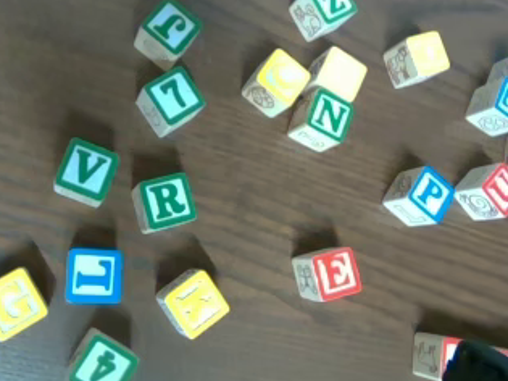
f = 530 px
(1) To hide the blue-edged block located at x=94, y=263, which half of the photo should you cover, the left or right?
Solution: left
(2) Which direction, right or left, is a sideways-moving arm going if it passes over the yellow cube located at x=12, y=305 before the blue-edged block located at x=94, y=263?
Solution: right
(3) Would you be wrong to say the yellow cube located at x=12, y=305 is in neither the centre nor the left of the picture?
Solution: yes
